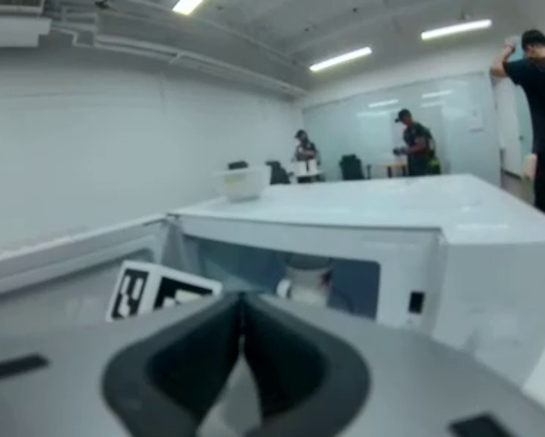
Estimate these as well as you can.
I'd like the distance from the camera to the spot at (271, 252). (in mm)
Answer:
About 558 millimeters.
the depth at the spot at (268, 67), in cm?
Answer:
About 404.2 centimeters.
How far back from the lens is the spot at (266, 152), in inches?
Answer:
About 177.7 inches.
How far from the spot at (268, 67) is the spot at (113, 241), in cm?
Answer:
About 498.3 centimeters.
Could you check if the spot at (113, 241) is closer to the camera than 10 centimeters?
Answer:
No.
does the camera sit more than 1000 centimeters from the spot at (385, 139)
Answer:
No.
